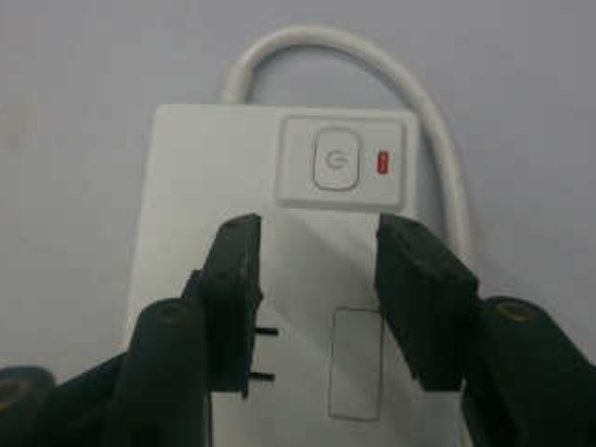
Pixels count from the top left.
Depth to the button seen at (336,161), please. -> 12.1 cm.
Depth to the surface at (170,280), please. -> 12.2 cm.
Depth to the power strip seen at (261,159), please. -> 12.5 cm.
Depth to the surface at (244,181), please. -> 12.5 cm.
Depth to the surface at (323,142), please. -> 12.3 cm.
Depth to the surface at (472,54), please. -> 15.2 cm.
